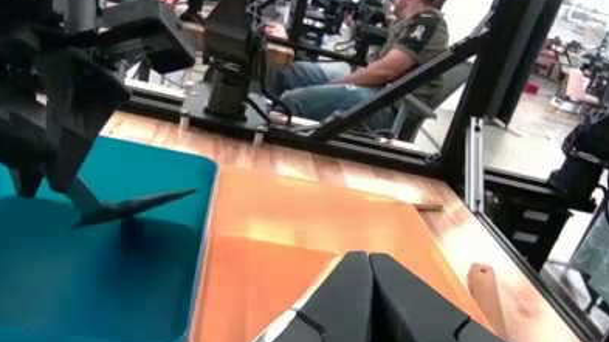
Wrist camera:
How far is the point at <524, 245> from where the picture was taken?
86.4 cm.
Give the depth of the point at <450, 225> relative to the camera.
66.8 cm.
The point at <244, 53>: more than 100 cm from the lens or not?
No.
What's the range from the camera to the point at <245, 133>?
77.7 cm.
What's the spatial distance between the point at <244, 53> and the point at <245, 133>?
13.6 cm.
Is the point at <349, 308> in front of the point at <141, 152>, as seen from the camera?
Yes.
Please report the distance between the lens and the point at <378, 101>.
83.5 cm.
